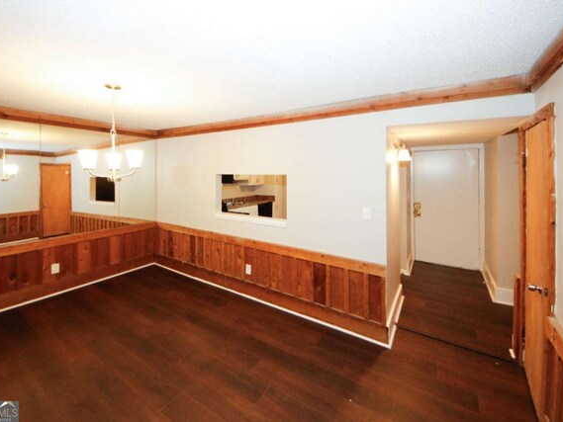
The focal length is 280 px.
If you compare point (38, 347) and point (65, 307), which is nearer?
point (38, 347)

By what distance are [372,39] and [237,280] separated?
3259 millimetres

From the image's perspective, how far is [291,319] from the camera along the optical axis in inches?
129

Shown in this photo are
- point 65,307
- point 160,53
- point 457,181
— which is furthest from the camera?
point 457,181

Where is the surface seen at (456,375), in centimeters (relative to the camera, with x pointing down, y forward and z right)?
(139, 240, 147)

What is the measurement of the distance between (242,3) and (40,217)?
3962 mm

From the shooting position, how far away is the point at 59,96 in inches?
107

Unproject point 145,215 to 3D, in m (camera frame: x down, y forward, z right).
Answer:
(0.09, 4.97, -2.48)

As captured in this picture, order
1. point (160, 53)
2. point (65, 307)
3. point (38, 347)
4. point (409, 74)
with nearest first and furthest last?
point (160, 53)
point (409, 74)
point (38, 347)
point (65, 307)

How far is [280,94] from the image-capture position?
2669mm

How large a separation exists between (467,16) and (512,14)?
0.21 meters

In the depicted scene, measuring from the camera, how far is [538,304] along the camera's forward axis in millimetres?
2046

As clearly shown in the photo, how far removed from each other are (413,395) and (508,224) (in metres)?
2.75

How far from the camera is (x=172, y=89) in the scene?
8.28ft

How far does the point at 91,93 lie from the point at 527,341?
443 cm

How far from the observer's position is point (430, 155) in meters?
5.10

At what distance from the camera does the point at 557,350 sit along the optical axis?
5.45ft

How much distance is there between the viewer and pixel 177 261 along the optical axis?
4.70 metres

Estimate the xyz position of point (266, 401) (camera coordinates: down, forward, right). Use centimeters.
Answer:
(142, 206, -11)

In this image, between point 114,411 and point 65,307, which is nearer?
point 114,411

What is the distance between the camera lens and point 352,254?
9.88ft

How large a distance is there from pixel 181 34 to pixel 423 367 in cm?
315

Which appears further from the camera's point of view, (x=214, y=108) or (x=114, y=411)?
(x=214, y=108)
